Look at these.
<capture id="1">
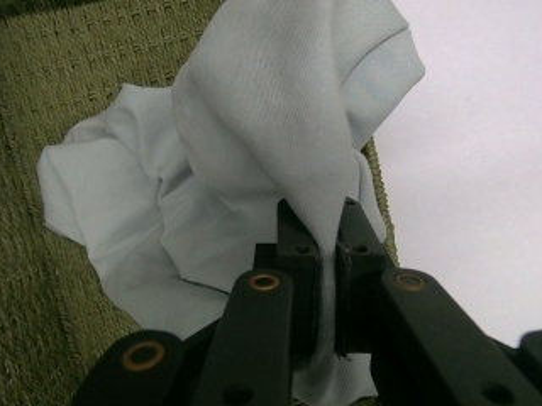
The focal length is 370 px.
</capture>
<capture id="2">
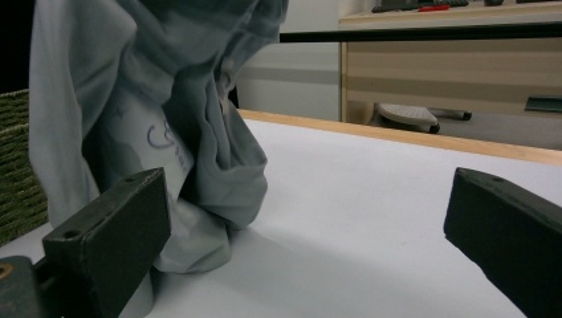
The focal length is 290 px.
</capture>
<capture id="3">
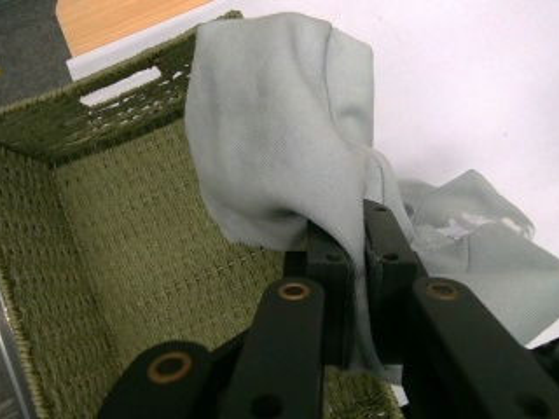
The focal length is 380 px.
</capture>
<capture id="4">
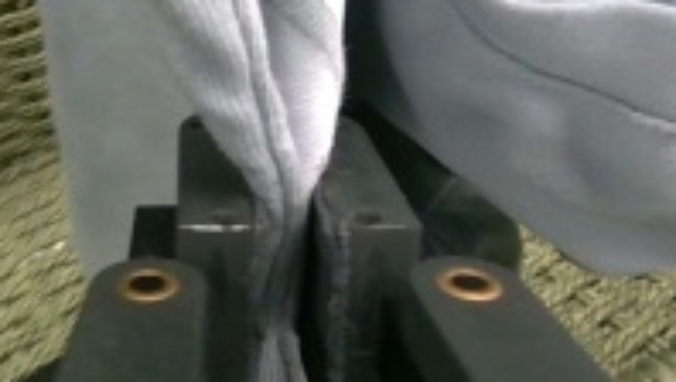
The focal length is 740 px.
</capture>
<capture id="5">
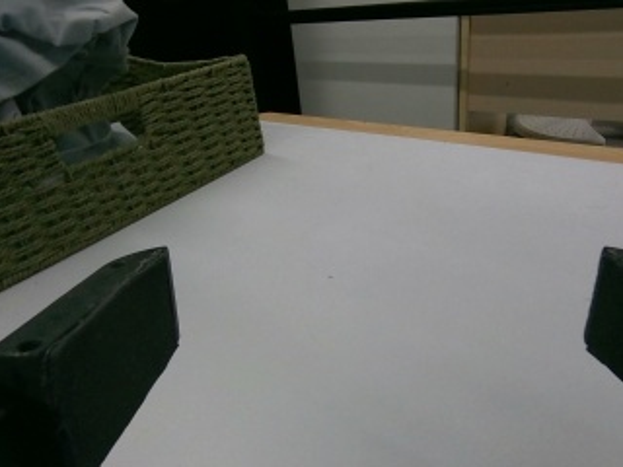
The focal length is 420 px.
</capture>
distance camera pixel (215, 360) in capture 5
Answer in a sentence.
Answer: The photo places pixel (215, 360) in capture 5 at a depth of 10.0 in.
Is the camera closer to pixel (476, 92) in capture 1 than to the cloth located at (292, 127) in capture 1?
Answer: Nope
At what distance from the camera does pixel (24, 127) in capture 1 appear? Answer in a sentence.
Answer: In camera coordinates, pixel (24, 127) in capture 1 has a depth of 11.6 in.
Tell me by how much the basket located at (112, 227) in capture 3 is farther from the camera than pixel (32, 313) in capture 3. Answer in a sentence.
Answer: The depth of the basket located at (112, 227) in capture 3 minus the depth of pixel (32, 313) in capture 3 comes out to 3.8 in.
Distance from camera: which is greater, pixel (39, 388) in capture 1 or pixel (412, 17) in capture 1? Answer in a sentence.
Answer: As for pixel (39, 388) in capture 1 and pixel (412, 17) in capture 1, the farther away is pixel (412, 17) in capture 1.
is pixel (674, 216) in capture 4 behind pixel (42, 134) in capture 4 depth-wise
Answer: Nope
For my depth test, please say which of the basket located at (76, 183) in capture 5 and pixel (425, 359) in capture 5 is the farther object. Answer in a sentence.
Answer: Between the basket located at (76, 183) in capture 5 and pixel (425, 359) in capture 5, the object deeper in the scene is the basket located at (76, 183) in capture 5.
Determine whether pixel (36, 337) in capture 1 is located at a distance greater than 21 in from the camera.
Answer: Nope
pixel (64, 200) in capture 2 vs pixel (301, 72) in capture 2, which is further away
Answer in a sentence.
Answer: Of the two, pixel (64, 200) in capture 2 and pixel (301, 72) in capture 2, the farther is pixel (301, 72) in capture 2.
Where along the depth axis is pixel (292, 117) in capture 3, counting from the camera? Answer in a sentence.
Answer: Pixel (292, 117) in capture 3 lies at roughly 3.8 in from the camera.
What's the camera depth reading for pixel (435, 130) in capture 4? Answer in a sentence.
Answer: Pixel (435, 130) in capture 4 has a depth from the camera of 4.4 in.
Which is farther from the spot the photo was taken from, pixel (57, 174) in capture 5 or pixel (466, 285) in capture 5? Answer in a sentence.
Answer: Of the two, pixel (57, 174) in capture 5 and pixel (466, 285) in capture 5, the farther is pixel (57, 174) in capture 5.
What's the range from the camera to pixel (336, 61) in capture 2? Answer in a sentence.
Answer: Looking through the camera, pixel (336, 61) in capture 2 is about 59.5 in away.
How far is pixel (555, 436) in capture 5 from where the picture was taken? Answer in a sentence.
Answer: The camera is separated from pixel (555, 436) in capture 5 by 7.1 in.
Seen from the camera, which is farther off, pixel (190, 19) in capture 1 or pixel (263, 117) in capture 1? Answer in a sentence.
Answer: As for pixel (190, 19) in capture 1 and pixel (263, 117) in capture 1, the farther away is pixel (190, 19) in capture 1.
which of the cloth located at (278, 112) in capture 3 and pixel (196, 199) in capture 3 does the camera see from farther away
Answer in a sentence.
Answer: Comparing the cloth located at (278, 112) in capture 3 with pixel (196, 199) in capture 3, the object at greater depth is pixel (196, 199) in capture 3.
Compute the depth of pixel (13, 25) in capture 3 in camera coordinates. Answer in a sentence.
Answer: The distance from the camera to pixel (13, 25) in capture 3 is 46.5 in.
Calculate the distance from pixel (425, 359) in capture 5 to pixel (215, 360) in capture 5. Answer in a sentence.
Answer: The distance from pixel (425, 359) in capture 5 to pixel (215, 360) in capture 5 is 4.8 in.
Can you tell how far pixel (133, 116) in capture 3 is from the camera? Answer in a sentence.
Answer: The distance between the camera and pixel (133, 116) in capture 3 comes out to 15.7 in.
